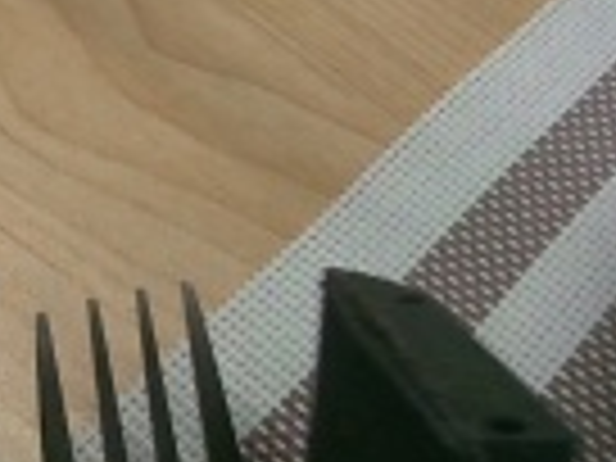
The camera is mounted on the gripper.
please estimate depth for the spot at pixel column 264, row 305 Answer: That's 13.3 centimetres.
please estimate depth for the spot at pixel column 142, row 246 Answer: That's 13.4 centimetres.
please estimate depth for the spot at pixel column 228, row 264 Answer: That's 13.6 centimetres.
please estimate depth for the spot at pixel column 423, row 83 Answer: That's 16.3 centimetres.
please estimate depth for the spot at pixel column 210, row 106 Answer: That's 15.1 centimetres.
